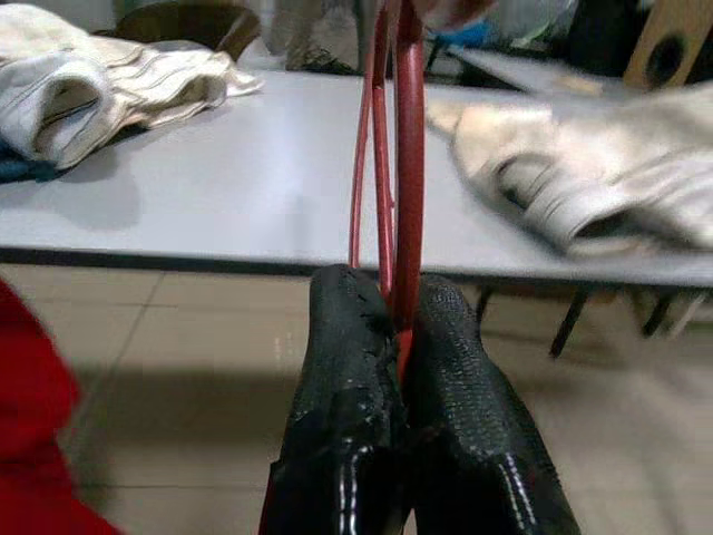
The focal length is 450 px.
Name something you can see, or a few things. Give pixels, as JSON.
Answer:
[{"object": "red wire", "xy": [402, 166]}]

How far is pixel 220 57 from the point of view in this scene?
697 mm

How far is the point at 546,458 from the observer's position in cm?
5.8

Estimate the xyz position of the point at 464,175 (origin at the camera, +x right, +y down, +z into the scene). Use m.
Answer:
(0.106, -0.086, 0.447)

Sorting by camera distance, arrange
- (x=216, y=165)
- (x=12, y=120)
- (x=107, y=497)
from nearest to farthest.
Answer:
1. (x=12, y=120)
2. (x=216, y=165)
3. (x=107, y=497)

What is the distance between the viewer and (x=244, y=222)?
342 millimetres

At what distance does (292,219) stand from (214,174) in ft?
0.353

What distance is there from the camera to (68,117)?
0.330 m

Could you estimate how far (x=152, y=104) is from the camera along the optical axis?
48.1cm

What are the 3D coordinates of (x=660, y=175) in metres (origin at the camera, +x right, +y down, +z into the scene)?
(0.269, -0.077, 0.398)

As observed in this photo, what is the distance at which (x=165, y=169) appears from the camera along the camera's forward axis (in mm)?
406

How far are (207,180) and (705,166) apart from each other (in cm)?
44.0

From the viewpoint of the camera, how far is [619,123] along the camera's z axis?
1.699ft

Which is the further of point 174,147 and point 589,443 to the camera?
point 589,443

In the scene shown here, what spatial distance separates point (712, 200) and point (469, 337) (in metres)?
0.405

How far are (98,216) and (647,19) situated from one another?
47.34 inches

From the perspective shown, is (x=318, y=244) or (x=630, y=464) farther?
(x=630, y=464)

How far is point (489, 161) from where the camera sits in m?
0.404
